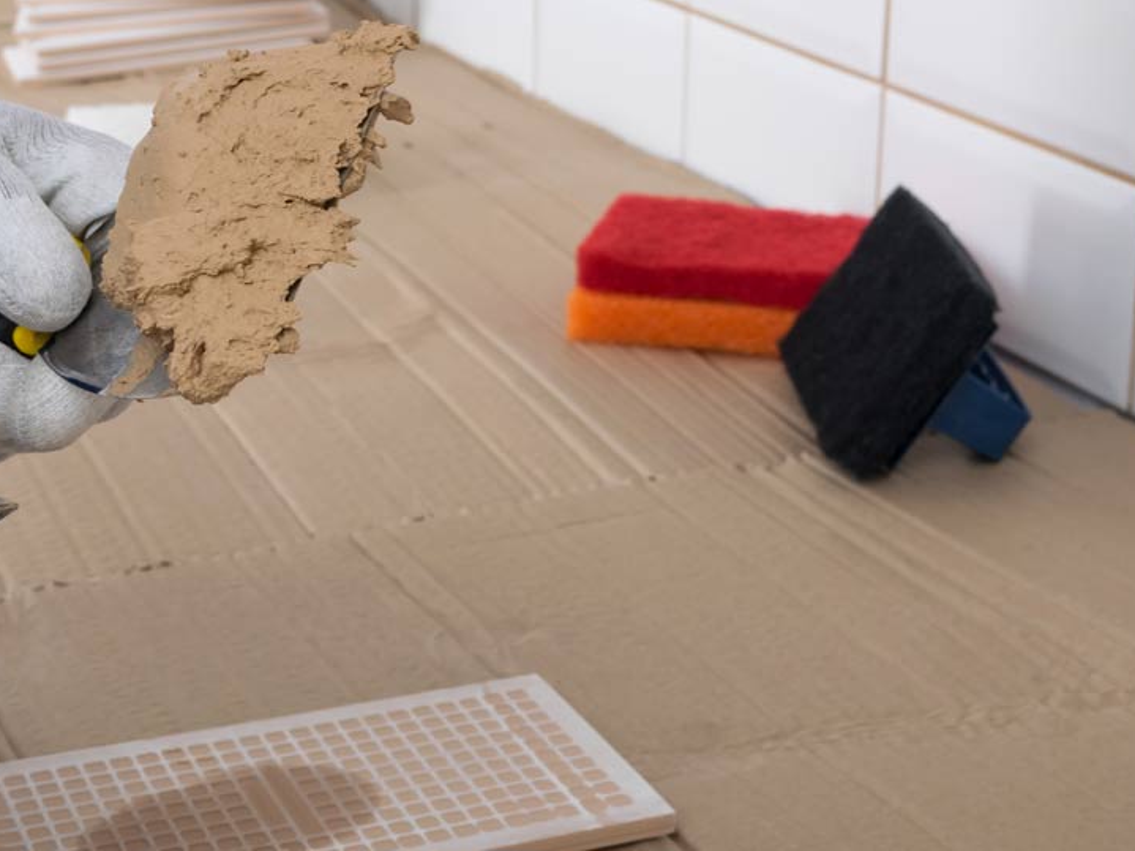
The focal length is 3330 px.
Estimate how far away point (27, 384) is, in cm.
114.2
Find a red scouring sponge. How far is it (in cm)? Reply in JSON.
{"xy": [712, 250], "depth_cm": 184.5}
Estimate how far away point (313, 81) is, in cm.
117.0
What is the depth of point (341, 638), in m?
1.447
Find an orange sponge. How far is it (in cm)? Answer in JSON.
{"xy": [678, 321], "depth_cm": 183.5}
